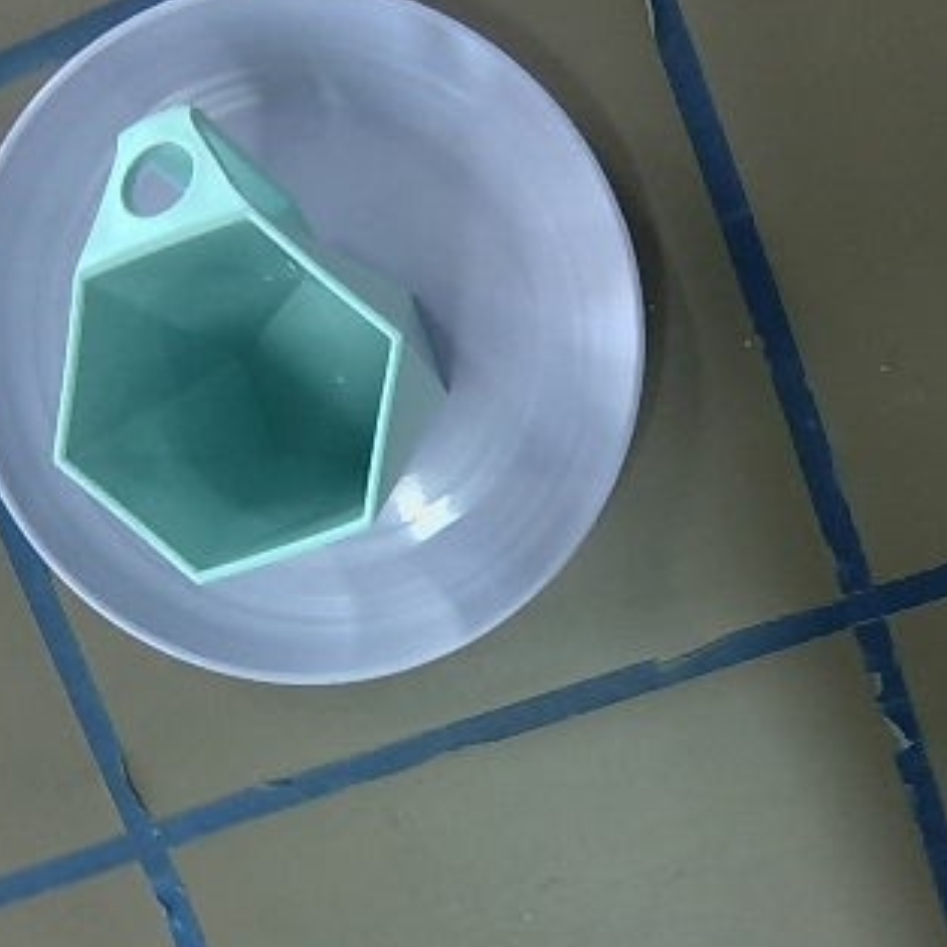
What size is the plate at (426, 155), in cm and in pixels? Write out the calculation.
Actual size ≈ 20.6 cm
Opposite edges: (50, 82), (547, 579)
Size in pixels = sqrt((547 - 50)^2 + (579 - 82)^2) = 703 px
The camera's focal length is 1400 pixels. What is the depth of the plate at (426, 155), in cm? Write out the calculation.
Depth = focal length * actual size / size in pixels = 1400 * 20.6 / 703 = 41.0 cm
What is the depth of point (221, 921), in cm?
46.8
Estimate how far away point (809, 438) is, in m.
0.418
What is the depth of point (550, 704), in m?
0.442
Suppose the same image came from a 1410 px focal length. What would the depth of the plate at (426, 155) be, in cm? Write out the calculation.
Depth = focal length * actual size / size in pixels = 1410 * 20.6 / 703 = 41.3 cm
